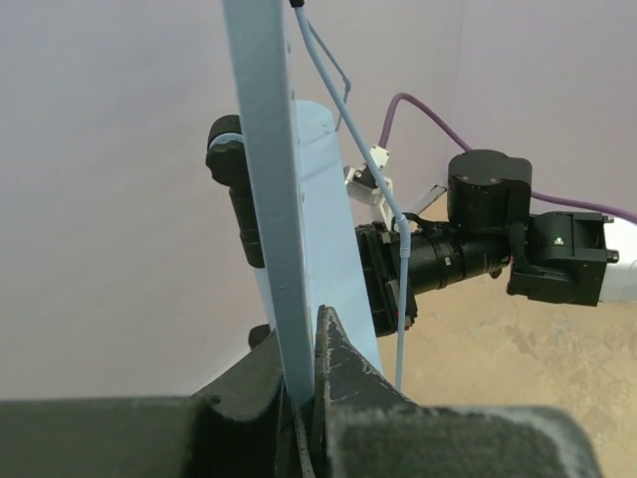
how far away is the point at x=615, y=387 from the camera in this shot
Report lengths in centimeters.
That's 62.5 cm.

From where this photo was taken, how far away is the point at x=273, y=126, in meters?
Looks like 0.057 m.

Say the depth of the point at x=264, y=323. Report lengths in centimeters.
The camera is 76.7 cm from the point at x=264, y=323.

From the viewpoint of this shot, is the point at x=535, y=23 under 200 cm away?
Yep.

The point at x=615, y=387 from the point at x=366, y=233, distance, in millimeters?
Straight line: 528 mm.

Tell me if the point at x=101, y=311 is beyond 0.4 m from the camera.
Yep.

